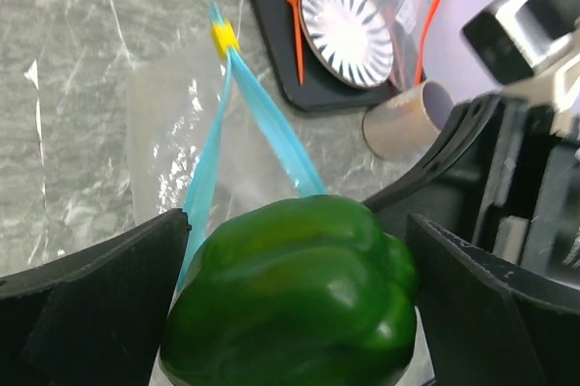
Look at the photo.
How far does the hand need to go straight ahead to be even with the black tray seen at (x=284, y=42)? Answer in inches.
In the gripper's forward direction, the gap from the tips to the black tray seen at (x=284, y=42) measures 15.9 inches.
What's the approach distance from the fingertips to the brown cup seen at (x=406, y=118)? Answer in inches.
To be level with the brown cup seen at (x=406, y=118), the gripper must still advance 12.6 inches.
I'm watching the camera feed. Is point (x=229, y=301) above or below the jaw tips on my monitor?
Point (x=229, y=301) appears below the jaw tips in the picture.
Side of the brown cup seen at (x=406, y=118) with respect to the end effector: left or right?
To bring the tool in line with the brown cup seen at (x=406, y=118), nudge it right.
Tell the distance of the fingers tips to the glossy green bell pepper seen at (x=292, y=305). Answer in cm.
The gap between the jaw tips and the glossy green bell pepper seen at (x=292, y=305) is about 6.0 centimetres.
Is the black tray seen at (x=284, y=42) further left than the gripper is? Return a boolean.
true
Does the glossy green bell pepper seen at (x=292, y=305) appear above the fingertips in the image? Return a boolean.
False.
